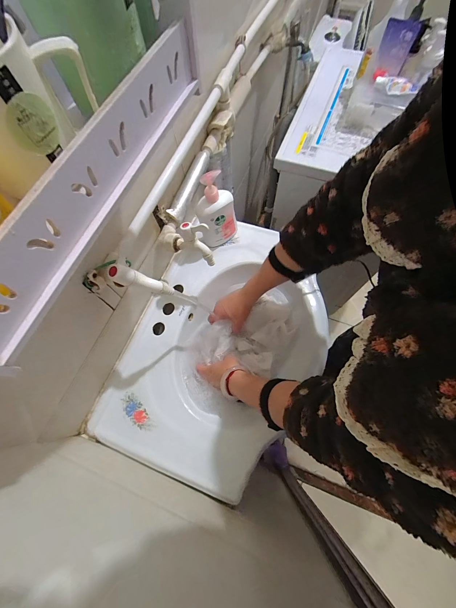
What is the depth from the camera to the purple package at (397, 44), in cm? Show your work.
Edges: (399, 19), (374, 79)
Actual span across the line of sight ≈ 16.1 cm
Span in the image = √((399 - 374)² + (79 - 19)²) = 65 px
Focal length ≈ 250 px
Distance from the camera = focal length · actual span / span in the image = 250 · 16.1 / 65 = 61.9 cm
